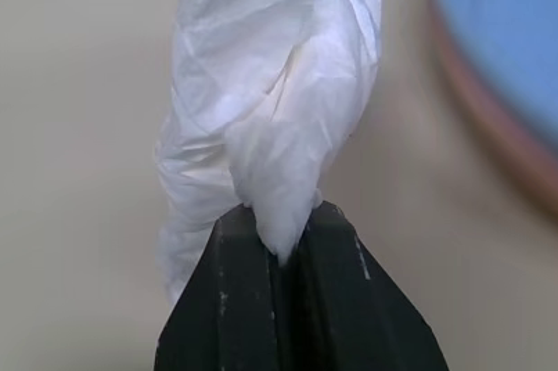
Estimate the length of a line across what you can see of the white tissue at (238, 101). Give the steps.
True span ≈ 3.2 cm
Edge pixels: (172, 91), (357, 119)
Span in pixels = √((357 - 172)² + (119 - 91)²) = 187 px
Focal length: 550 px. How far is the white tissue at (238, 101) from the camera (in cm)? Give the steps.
Depth = focal length · true span / span in pixels = 550 · 3.2 / 187 = 9.4 cm
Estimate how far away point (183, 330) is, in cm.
6.5
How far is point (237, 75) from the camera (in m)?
0.091
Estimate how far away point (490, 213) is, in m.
0.120
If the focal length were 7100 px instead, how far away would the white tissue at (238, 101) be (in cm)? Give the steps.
Depth = focal length · true span / span in pixels = 7100 · 3.2 / 187 = 121.5 cm
